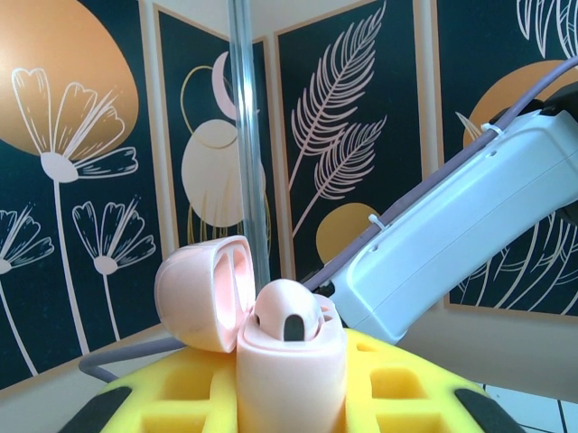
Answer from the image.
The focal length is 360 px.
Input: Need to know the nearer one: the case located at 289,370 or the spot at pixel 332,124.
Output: The case located at 289,370 is nearer the lens.
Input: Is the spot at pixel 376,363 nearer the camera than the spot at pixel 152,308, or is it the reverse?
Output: The spot at pixel 376,363 is the nearer one.
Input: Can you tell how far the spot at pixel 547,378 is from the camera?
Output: Somewhere near 61.3 cm.
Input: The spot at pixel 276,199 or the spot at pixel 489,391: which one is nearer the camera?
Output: That would be the spot at pixel 489,391.
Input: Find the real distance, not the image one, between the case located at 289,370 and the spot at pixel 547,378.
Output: Around 76.0 cm.
